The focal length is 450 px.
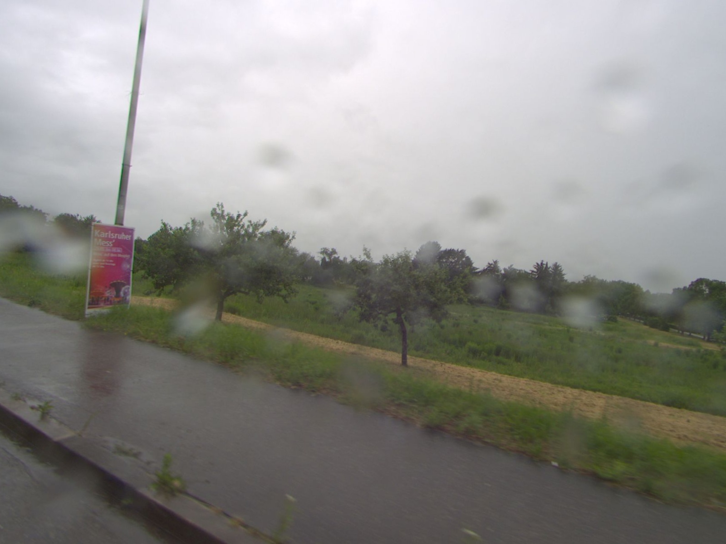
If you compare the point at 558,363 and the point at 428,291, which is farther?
the point at 558,363

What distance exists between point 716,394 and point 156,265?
3159cm

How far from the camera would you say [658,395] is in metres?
23.5

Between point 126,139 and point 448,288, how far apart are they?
14658mm

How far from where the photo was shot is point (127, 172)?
821 cm

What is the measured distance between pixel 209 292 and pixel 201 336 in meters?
18.2

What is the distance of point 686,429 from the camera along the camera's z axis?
14741mm

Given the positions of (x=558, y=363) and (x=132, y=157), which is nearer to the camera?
(x=132, y=157)

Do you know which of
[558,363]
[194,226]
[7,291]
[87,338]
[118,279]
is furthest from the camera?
[558,363]

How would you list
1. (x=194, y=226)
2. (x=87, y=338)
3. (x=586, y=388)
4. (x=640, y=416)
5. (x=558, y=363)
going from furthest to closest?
1. (x=558, y=363)
2. (x=586, y=388)
3. (x=194, y=226)
4. (x=640, y=416)
5. (x=87, y=338)

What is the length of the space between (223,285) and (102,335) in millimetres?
19819

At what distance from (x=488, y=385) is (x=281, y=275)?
1234 centimetres

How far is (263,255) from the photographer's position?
76.6 ft

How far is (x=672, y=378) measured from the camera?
27.6 metres

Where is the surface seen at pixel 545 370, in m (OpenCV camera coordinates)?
(12.09, 6.26, 29.02)

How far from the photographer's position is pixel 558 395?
1845cm

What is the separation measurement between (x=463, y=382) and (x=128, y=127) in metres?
13.7

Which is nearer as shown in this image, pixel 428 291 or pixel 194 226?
pixel 428 291

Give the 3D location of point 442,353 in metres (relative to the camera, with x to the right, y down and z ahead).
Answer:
(5.48, 5.39, 30.27)

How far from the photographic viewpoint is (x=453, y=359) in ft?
99.0

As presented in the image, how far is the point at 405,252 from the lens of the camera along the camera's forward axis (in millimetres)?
16971

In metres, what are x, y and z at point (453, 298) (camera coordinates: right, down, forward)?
(3.56, 1.01, 17.44)

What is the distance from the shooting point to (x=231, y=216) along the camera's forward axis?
82.1ft
